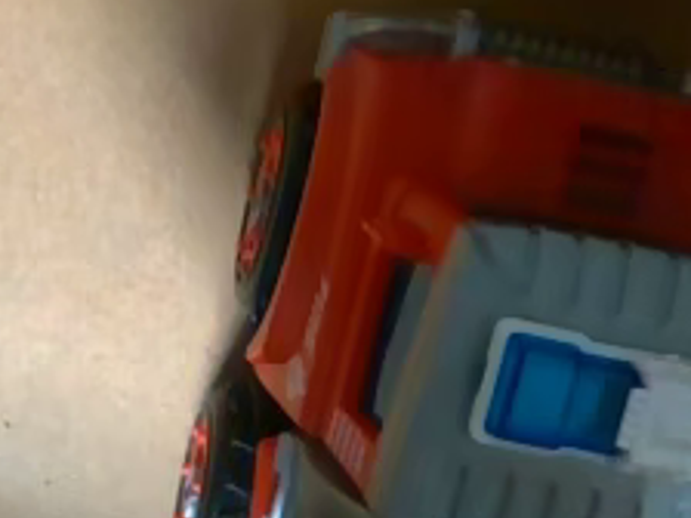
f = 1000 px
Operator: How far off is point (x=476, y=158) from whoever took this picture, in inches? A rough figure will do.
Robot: 4 inches
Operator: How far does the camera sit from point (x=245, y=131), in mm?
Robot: 150 millimetres
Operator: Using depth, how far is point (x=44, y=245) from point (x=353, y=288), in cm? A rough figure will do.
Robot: 6 centimetres
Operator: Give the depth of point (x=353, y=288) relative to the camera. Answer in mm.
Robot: 106 millimetres
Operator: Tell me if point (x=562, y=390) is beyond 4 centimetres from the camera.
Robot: yes
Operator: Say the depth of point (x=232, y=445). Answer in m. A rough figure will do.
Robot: 0.13 metres
